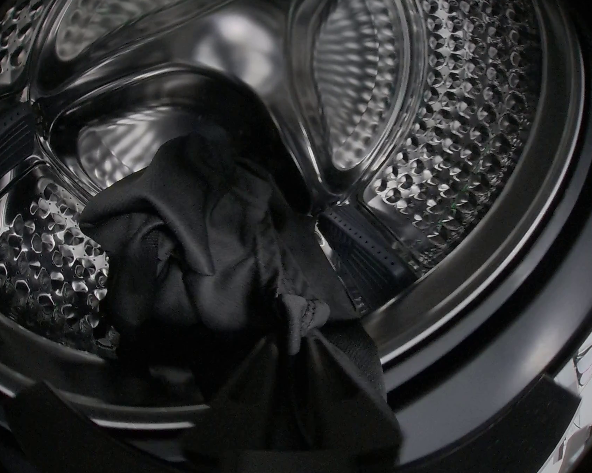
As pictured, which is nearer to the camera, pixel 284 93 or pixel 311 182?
pixel 284 93

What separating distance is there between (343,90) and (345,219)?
0.560 feet

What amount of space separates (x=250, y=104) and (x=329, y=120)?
0.339ft

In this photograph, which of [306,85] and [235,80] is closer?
[235,80]

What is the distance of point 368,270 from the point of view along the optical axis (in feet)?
0.65

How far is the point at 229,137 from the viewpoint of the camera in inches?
7.12

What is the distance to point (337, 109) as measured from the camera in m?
0.20

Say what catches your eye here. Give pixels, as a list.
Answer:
- steel drum [456, 124]
- black garment [218, 250]

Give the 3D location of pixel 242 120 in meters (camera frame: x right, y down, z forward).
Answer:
(-0.056, -0.125, 0.169)

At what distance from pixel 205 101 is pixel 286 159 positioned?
0.371ft

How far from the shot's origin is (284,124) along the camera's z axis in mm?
185

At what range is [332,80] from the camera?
0.17 m

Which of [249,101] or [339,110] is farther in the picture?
[339,110]

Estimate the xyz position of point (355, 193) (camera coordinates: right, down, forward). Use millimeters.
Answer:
(100, -73, 296)

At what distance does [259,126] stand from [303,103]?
5.6cm

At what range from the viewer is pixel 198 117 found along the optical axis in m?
0.16

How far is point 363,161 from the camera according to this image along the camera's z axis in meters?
0.27

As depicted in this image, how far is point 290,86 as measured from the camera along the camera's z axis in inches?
6.08
